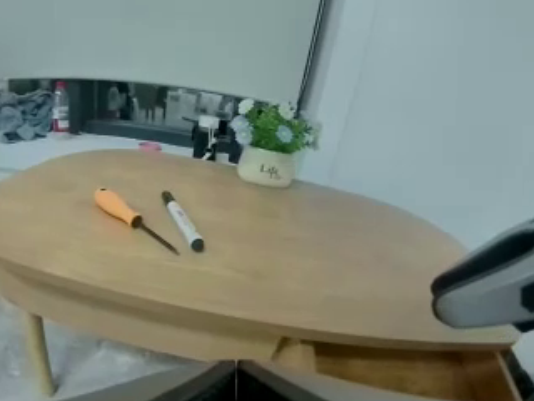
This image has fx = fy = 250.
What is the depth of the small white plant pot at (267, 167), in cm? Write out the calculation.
Real size ≈ 12.1 cm
Opposite edges: (240, 162), (293, 173)
Size in pixels = √((293 - 240)² + (173 - 162)²) = 54 px
Depth = focal length × real size / size in pixels = 250 × 12.1 / 54 = 56.0 cm
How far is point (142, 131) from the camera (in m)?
1.005
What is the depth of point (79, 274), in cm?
21.6
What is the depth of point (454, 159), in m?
0.703
